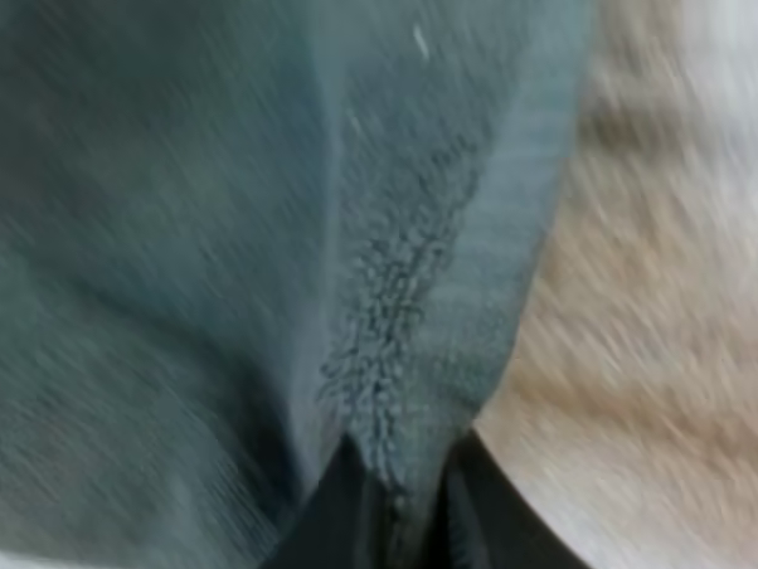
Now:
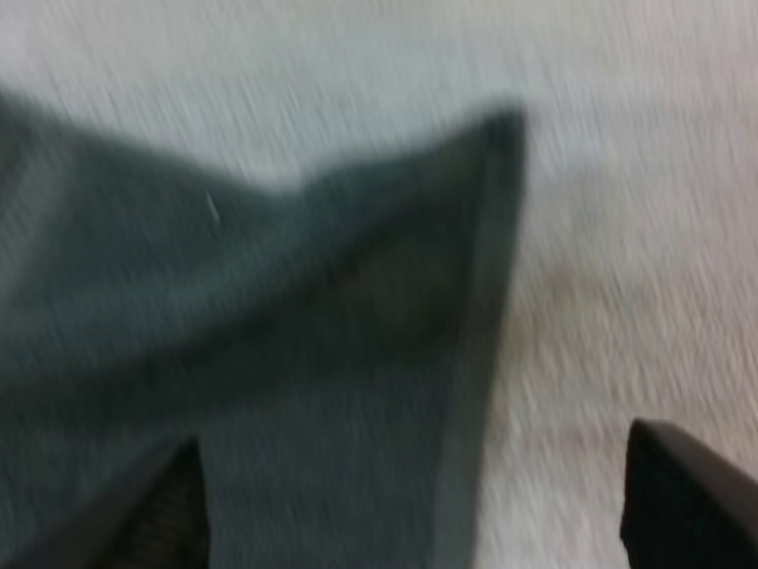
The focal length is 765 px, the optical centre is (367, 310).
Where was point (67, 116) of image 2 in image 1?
out of view
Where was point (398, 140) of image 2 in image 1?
out of view
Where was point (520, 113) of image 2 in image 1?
out of view
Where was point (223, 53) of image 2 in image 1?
out of view
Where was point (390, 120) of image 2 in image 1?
out of view
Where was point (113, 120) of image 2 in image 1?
out of view
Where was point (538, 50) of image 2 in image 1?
out of view
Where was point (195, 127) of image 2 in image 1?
out of view
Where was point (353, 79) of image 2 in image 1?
out of view
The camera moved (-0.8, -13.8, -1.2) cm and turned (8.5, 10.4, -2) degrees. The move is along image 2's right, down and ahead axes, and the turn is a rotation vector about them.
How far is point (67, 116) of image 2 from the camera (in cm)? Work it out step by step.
In image 1: out of view, so can't triangulate
Estimated depth ≈ 31.6 cm
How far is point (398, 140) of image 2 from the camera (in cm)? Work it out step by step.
In image 1: out of view, so can't triangulate
Estimated depth ≈ 27.9 cm
